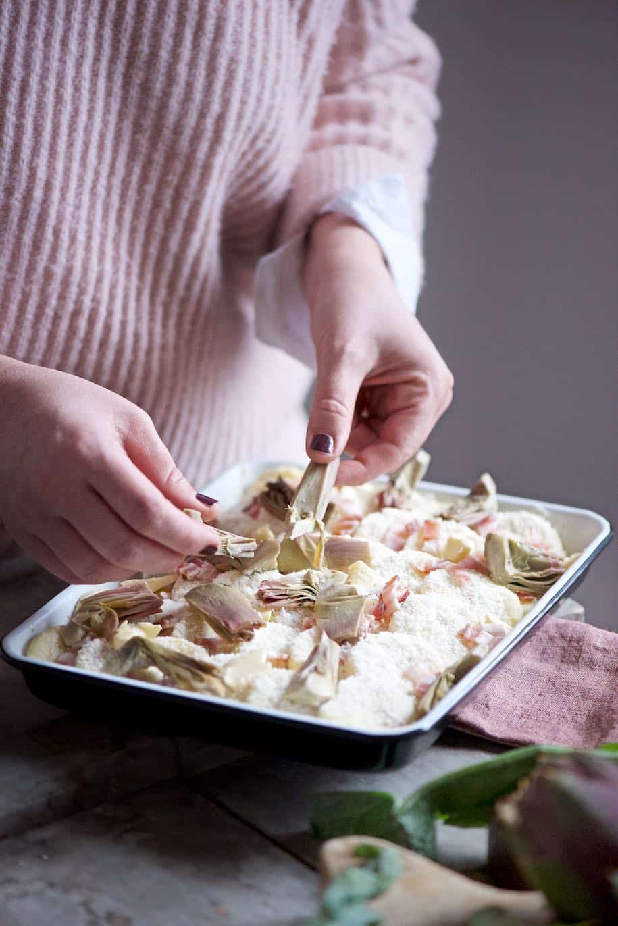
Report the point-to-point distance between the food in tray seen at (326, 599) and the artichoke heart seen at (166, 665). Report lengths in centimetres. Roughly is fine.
They're about 10 centimetres apart.
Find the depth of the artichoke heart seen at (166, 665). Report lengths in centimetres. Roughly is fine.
It's roughly 64 centimetres from the lens.
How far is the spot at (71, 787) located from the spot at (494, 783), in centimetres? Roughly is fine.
Close to 20 centimetres.
